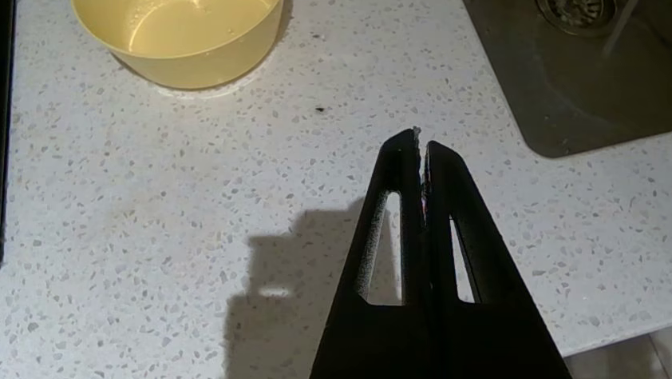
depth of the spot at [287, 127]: 321 mm
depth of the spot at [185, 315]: 277 mm
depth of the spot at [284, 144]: 316 mm
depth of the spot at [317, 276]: 279 mm
